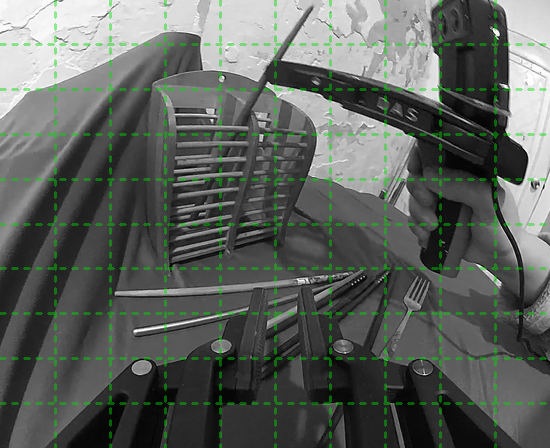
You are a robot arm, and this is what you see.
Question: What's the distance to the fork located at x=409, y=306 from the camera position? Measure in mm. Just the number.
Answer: 242

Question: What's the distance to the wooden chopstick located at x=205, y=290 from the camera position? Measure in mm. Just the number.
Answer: 212

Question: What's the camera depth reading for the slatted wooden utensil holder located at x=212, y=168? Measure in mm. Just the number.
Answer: 196

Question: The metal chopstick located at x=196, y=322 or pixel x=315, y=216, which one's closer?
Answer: metal chopstick located at x=196, y=322

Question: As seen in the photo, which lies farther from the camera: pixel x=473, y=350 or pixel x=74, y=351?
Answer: pixel x=473, y=350

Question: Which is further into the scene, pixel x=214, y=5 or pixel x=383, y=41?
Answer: pixel x=383, y=41

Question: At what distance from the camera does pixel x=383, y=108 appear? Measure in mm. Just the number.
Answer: 105

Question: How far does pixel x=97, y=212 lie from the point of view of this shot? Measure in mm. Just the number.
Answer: 163

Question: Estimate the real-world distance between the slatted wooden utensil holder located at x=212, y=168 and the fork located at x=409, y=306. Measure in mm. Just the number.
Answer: 234

